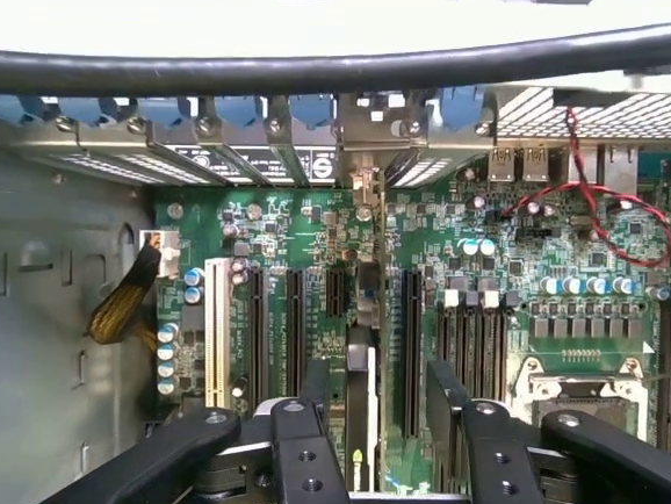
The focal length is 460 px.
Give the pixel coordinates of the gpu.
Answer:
(361,394)

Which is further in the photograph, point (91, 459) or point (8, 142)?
point (91, 459)

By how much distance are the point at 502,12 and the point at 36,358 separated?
17.7 cm

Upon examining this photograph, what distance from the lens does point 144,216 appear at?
247 mm

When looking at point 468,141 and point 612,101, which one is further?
point 468,141

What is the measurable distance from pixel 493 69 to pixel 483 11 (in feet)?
0.05

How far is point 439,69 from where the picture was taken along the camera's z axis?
0.290 ft

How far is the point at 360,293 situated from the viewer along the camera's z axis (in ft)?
0.60

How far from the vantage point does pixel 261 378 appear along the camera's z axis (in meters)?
0.24

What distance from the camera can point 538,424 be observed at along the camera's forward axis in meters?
0.24

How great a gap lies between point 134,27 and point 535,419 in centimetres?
25.4

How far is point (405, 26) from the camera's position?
9.1cm

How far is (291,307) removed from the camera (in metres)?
0.24

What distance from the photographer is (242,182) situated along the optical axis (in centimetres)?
23.9

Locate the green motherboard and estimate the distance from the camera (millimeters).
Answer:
(531,237), 241 millimeters

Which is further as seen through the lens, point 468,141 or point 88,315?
point 88,315

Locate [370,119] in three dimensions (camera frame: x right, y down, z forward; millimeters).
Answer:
(10, -39, 133)

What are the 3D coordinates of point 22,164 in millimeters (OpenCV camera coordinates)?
(-103, -29, 151)

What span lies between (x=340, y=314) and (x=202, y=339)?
7.6cm
